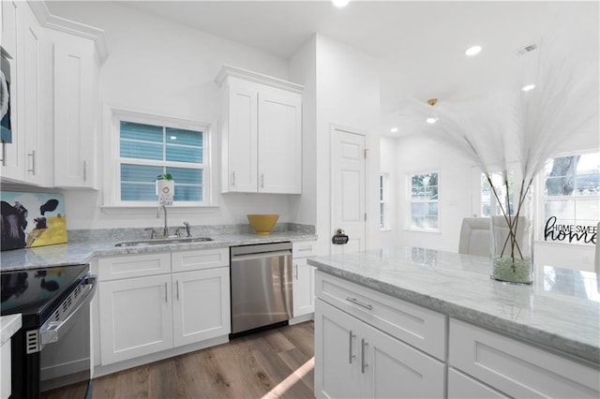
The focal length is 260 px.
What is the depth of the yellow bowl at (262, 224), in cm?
278.5
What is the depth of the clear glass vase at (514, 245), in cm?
103.2
